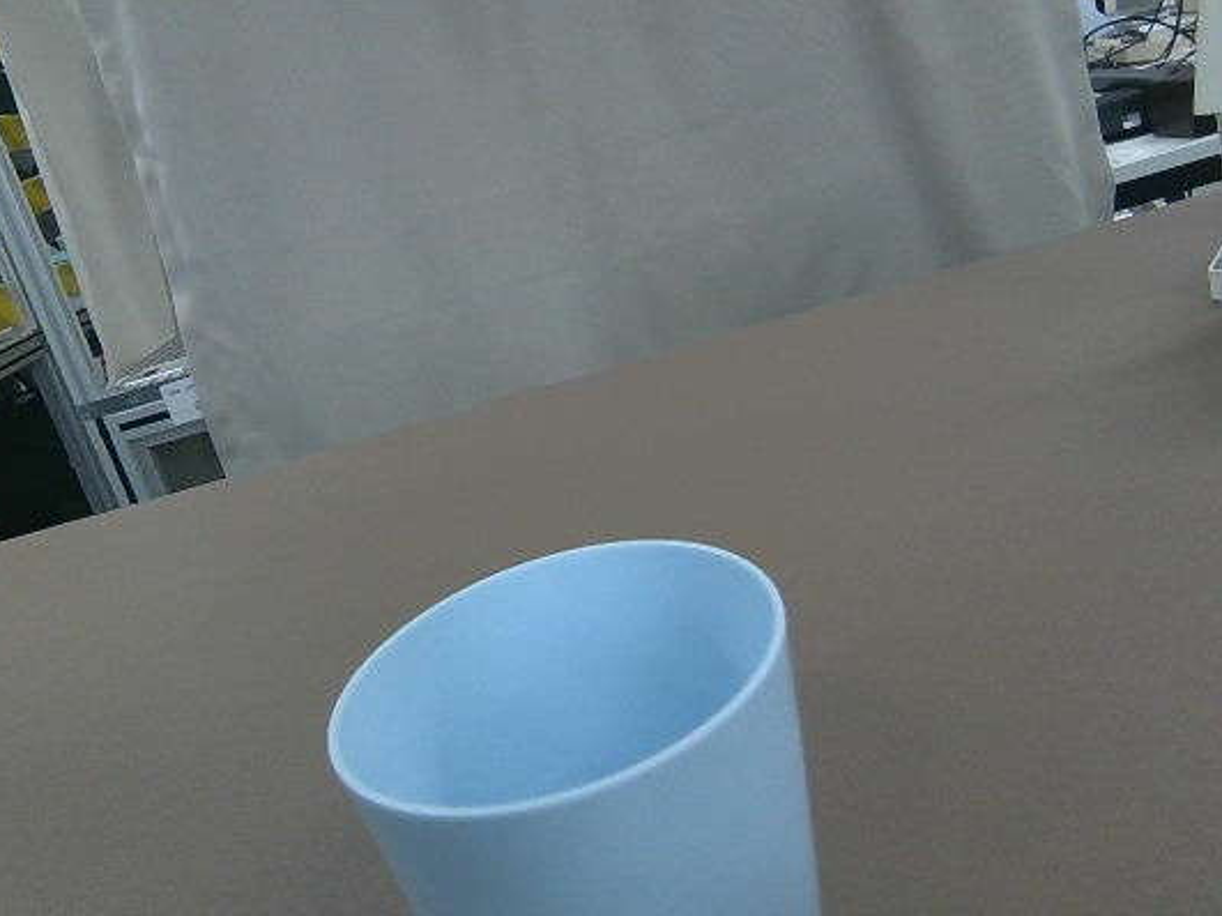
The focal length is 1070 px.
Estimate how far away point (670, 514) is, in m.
0.421
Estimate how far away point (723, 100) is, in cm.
118.1
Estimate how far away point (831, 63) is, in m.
1.166
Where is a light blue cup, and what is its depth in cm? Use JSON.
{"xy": [571, 742], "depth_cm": 21.2}
